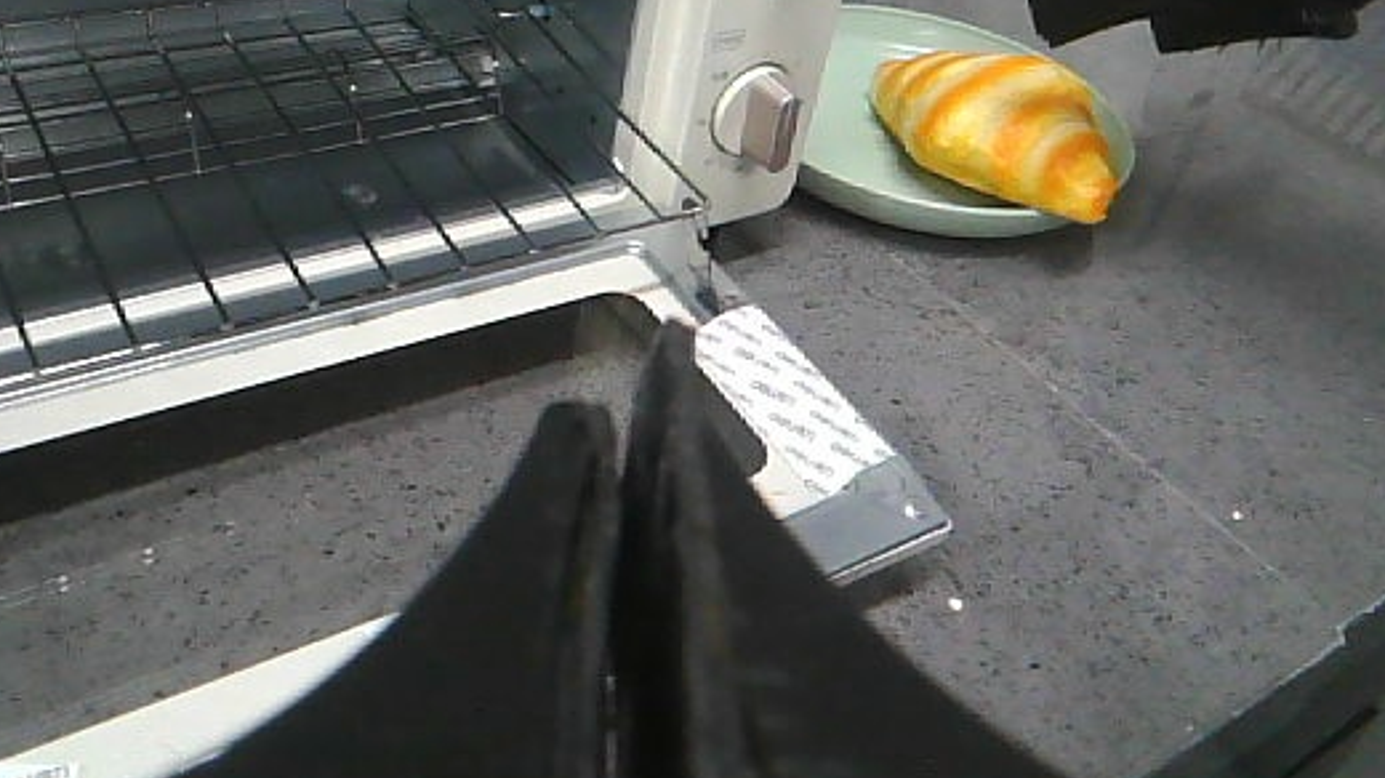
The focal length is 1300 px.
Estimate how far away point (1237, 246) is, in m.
0.588
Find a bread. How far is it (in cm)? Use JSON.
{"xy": [1002, 123], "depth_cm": 54.1}
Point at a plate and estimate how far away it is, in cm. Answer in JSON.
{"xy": [856, 169], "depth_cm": 58.5}
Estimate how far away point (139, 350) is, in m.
0.378
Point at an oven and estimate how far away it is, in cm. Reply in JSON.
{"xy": [304, 25], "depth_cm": 56.6}
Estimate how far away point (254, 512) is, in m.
0.384
